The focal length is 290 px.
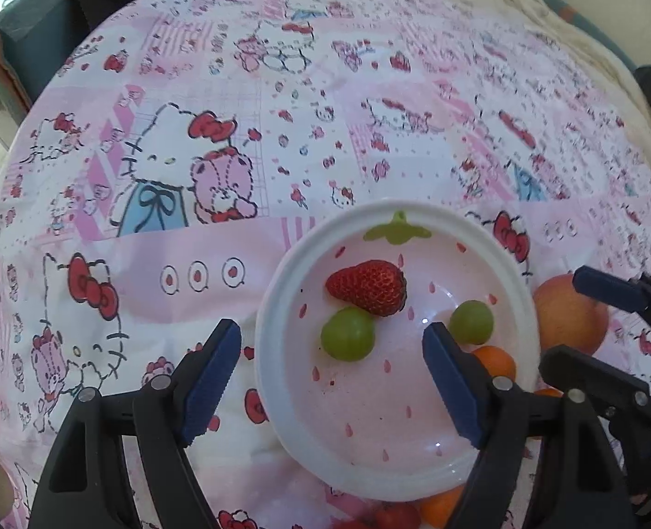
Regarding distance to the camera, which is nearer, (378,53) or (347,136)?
(347,136)

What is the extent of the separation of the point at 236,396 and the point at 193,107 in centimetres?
23.2

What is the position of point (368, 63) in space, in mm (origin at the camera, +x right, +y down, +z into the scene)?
(47, -222, 257)

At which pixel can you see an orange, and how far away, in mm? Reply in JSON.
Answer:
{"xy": [496, 363], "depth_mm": 150}

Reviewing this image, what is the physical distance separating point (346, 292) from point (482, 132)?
21.3cm

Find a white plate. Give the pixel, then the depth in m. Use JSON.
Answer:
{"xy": [274, 370], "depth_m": 0.146}

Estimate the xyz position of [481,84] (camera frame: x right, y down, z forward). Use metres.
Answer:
(0.199, -0.226, 0.269)

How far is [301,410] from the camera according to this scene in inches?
5.83

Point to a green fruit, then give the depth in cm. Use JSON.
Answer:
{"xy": [348, 334], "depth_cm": 15.7}

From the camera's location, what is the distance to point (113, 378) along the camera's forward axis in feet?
0.444

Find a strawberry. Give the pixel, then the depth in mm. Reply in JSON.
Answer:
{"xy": [368, 286], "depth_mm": 166}

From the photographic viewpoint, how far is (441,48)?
11.27 inches

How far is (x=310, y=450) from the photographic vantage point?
133 millimetres

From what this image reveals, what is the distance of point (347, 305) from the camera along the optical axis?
18.2cm

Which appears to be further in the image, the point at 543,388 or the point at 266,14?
the point at 266,14

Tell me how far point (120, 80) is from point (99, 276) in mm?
201

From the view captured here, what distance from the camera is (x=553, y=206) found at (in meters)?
0.221

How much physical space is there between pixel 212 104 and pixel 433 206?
204 mm

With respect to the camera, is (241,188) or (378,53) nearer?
(241,188)

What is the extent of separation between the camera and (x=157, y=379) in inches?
2.83

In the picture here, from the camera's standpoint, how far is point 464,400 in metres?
0.072
